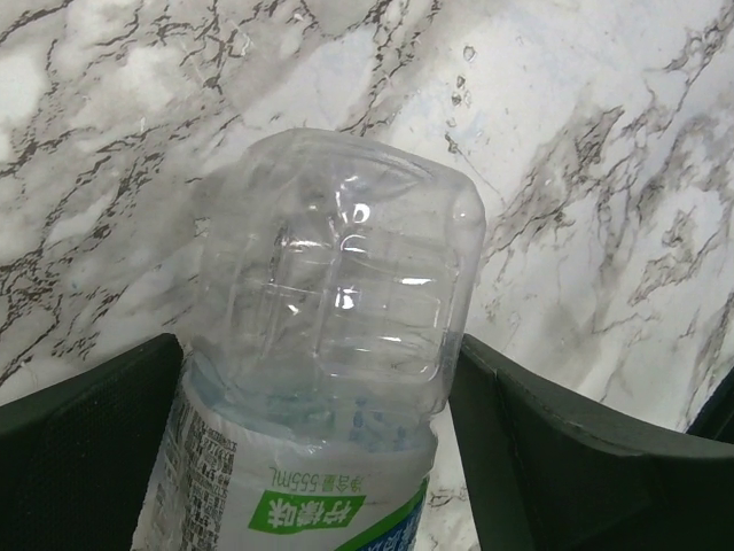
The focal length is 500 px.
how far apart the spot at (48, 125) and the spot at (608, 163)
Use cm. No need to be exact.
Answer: Roughly 24 cm.
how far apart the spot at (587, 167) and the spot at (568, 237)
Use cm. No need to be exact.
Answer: Roughly 3 cm.
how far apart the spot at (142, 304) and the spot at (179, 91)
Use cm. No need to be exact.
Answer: Roughly 6 cm.
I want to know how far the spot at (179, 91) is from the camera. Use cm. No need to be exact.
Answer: Estimated at 14 cm.
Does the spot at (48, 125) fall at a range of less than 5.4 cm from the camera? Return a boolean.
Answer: False
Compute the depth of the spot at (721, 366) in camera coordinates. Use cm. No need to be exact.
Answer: I'd estimate 34 cm.
